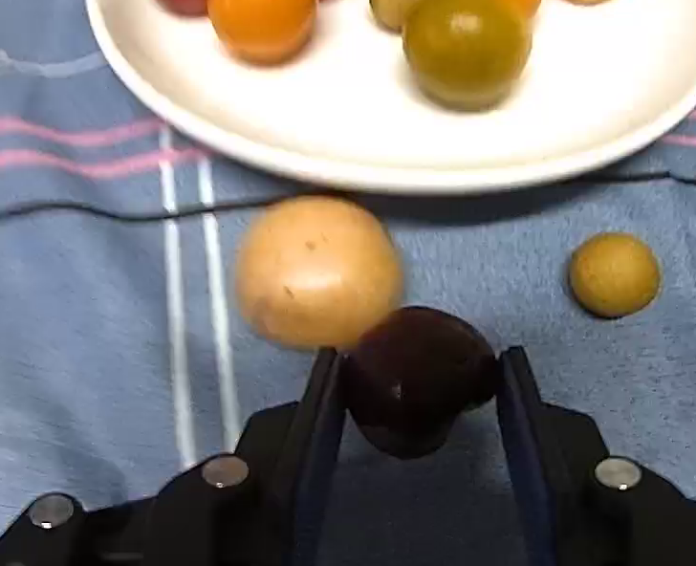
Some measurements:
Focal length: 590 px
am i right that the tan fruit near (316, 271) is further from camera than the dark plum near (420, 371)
Yep
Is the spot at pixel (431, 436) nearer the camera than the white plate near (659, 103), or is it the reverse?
spot at pixel (431, 436)
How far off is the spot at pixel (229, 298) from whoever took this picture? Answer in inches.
6.8
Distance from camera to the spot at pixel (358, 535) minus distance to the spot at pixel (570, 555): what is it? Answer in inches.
3.1
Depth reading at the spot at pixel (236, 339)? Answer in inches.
6.6
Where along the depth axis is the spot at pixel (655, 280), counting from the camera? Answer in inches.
6.1
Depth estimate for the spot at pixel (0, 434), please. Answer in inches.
6.0
